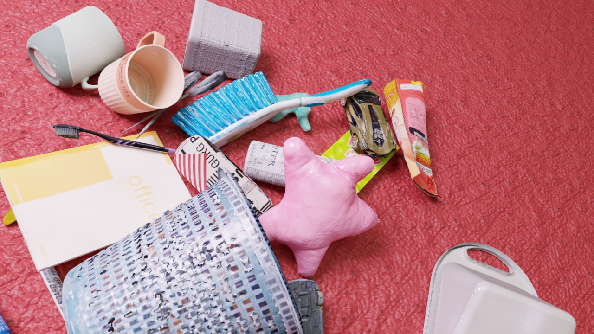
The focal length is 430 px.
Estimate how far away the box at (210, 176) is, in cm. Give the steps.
Opposite edges: (180, 144), (258, 216)
True size ~ 15.0 cm
Apparent size = sqrt((258 - 180)**2 + (216 - 144)**2) = 106 px
Depth = focal length * true size / apparent size = 430 * 15.0 / 106 = 60.8 cm
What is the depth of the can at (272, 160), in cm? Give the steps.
Opposite edges: (251, 141), (336, 161)
True size ~ 12.9 cm
Apparent size = sqrt((336 - 251)**2 + (161 - 141)**2) = 87 px
Depth = focal length * true size / apparent size = 430 * 12.9 / 87 = 63.8 cm
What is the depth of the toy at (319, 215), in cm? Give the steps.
Opposite edges: (301, 139), (301, 276)
True size ~ 18.7 cm
Apparent size = 276 - 139 = 137 px
Depth = focal length * true size / apparent size = 430 * 18.7 / 137 = 58.7 cm
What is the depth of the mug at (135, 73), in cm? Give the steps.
Opposite edges: (110, 109), (175, 56)
True size ~ 11.7 cm
Apparent size = sqrt((175 - 110)**2 + (109 - 56)**2) = 84 px
Depth = focal length * true size / apparent size = 430 * 11.7 / 84 = 59.9 cm
